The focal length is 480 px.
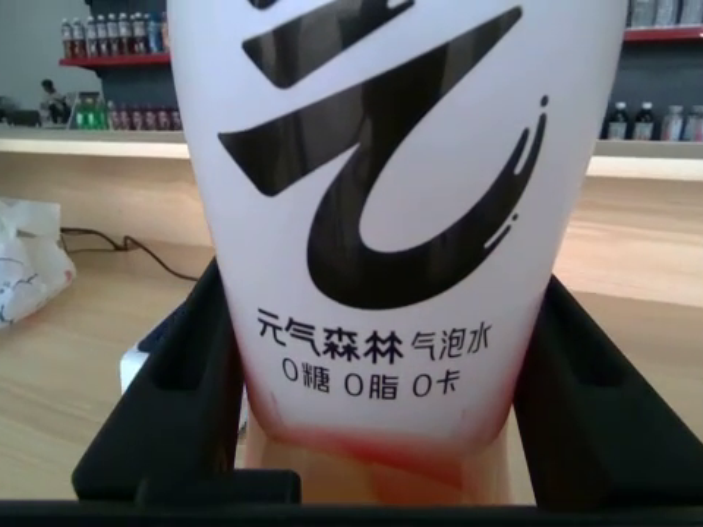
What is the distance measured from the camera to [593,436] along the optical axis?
2.81 inches

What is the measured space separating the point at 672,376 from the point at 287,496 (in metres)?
0.48

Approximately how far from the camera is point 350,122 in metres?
0.06

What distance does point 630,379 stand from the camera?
0.264ft

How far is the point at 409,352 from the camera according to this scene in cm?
7.5

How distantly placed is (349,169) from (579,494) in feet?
0.20

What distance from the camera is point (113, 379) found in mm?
425

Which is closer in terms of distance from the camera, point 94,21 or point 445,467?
point 445,467

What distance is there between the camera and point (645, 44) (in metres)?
1.72

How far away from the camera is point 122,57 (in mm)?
2178

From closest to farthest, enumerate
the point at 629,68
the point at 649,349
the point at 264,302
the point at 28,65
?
the point at 264,302 → the point at 649,349 → the point at 629,68 → the point at 28,65

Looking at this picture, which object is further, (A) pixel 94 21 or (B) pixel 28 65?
(B) pixel 28 65

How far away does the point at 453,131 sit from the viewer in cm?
5.9

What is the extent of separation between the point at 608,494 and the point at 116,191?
0.84 meters

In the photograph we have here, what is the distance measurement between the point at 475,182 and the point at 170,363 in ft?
0.20

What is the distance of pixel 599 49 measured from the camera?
60 millimetres

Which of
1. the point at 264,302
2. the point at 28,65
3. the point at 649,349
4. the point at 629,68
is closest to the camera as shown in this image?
the point at 264,302

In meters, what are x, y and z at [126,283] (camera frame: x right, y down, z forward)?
(-0.291, 0.026, 0.616)

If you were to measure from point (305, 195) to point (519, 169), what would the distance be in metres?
0.03

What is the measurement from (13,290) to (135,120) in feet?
6.88

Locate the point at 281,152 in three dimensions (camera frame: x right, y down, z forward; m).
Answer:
(-0.009, -0.014, 0.061)

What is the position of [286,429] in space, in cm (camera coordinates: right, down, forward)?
(-1.2, 3.1, 8.9)

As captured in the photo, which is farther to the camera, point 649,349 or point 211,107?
point 649,349
